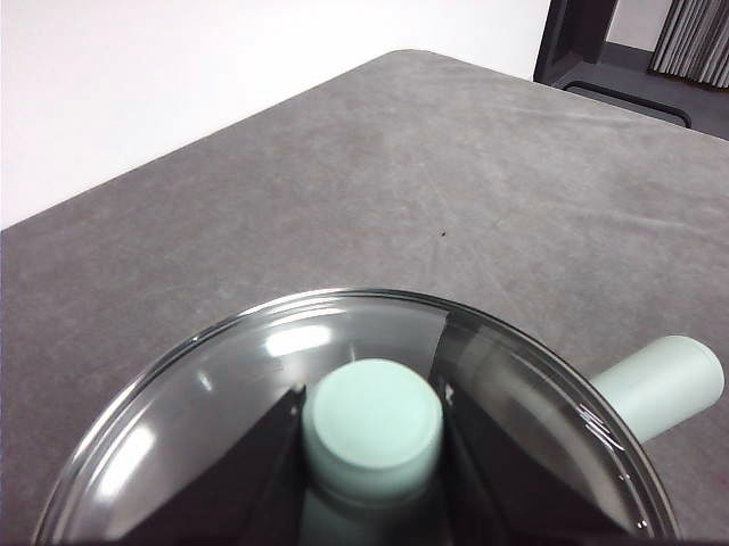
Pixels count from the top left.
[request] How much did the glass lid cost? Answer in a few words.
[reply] Can't tell from the photo.
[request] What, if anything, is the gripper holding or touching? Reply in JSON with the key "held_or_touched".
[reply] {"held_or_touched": "knob of the glass lid"}
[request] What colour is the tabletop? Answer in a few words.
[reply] Grey.
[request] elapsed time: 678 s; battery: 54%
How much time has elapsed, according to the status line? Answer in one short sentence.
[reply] The elapsed time is 678 s.
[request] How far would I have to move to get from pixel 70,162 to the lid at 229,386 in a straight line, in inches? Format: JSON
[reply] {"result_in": 15.4}
